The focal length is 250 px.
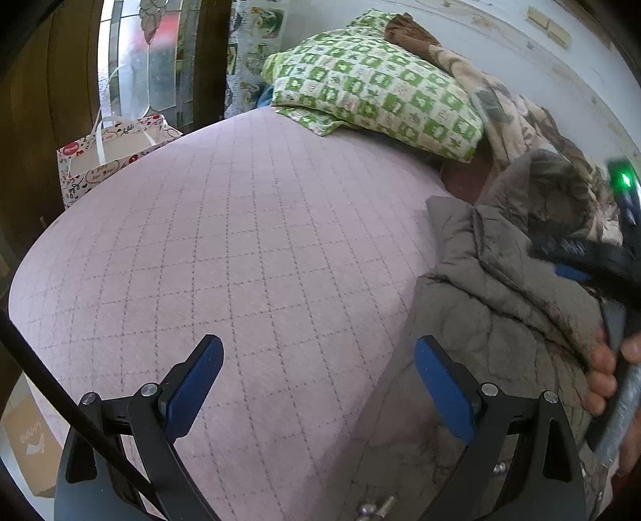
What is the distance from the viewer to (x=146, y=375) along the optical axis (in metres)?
0.148

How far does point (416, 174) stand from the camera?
18.78 inches

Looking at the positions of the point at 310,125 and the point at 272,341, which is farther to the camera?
the point at 310,125

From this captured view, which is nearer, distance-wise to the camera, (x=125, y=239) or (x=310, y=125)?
(x=125, y=239)

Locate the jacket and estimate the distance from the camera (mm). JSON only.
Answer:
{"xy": [500, 289], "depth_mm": 237}

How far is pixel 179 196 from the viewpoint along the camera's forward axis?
28.9 cm

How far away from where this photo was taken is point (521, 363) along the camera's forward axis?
0.193 metres

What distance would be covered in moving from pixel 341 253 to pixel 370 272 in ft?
0.130

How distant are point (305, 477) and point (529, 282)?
1.067 feet

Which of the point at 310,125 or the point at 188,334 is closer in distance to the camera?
the point at 188,334

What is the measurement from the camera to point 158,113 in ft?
1.891

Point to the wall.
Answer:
(480,36)

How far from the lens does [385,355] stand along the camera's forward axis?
0.690 ft

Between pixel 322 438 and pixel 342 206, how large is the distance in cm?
28.7

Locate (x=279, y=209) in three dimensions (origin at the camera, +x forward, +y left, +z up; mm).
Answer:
(309, 51, 76)

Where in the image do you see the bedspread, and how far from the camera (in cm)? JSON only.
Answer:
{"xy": [224, 240], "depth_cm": 25.6}

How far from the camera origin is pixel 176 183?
0.308 m

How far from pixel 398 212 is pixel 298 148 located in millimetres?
230

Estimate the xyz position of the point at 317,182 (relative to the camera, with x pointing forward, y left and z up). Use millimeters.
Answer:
(370, 3, 133)

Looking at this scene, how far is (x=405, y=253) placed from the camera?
0.307m
